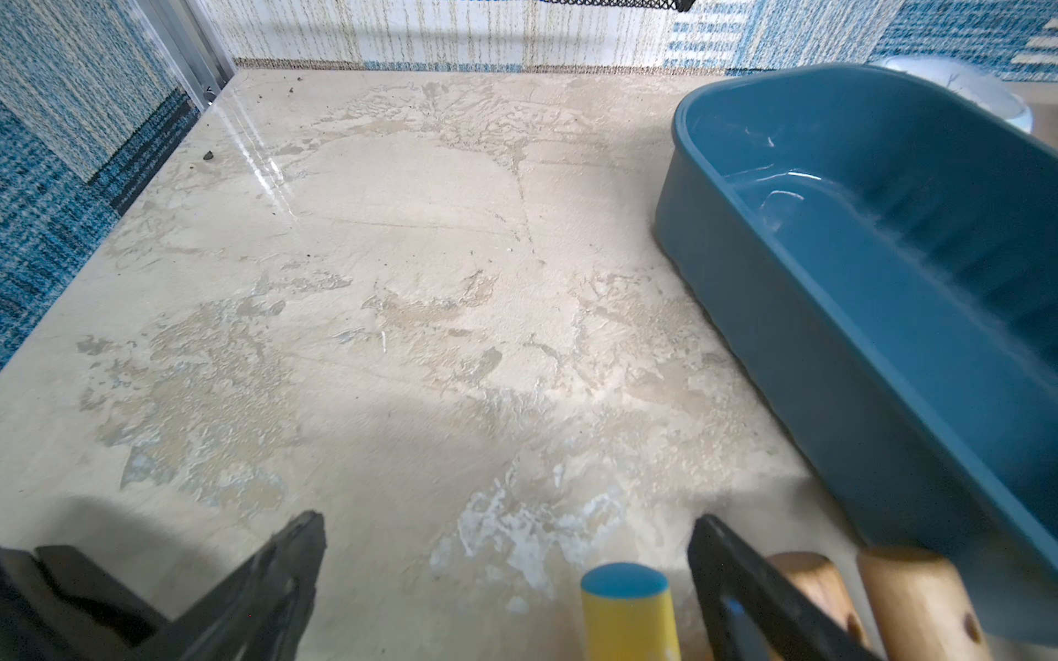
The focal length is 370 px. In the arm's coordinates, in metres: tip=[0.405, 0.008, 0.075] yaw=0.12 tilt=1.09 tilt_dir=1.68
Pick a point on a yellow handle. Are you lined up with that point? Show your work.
Yellow handle: at (626, 606)
Where the gripper would land if it went straight down: (514, 555)
Error right in the picture ≈ 0.028 m
Error up in the picture ≈ -0.016 m
Picture right, in the arm's axes = (cos(yaw), sin(yaw)) = (cos(0.12), sin(0.12)) = (0.993, 0.120)
Picture up, in the arm's axes = (-sin(yaw), cos(yaw)) = (-0.120, 0.993)
Move = error right * picture right + error up * picture up = 0.028 * (0.993, 0.120) + (-0.016) * (-0.120, 0.993) = (0.030, -0.013) m
Target = tip + move = (0.405, 0.008) + (0.030, -0.013) = (0.435, -0.005) m
Distance to move = sqrt(0.030^2 + (-0.013)^2) = 0.033 m
Lined up (within 0.02 m)? 0.033 >= 0.02, so no
